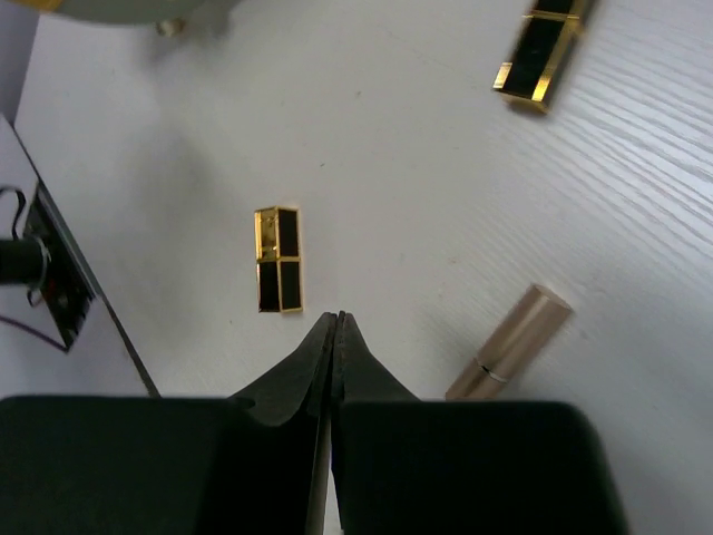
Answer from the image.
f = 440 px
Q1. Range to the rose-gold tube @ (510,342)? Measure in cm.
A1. Approx. 21.4 centimetres

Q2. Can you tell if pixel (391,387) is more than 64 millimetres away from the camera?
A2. Yes

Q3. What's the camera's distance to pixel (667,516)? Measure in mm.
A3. Approx. 191 millimetres

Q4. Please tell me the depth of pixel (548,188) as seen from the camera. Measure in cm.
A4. Approx. 21.8 centimetres

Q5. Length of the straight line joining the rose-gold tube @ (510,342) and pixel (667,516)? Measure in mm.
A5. Approx. 98 millimetres

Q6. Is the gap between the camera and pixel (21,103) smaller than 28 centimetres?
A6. No

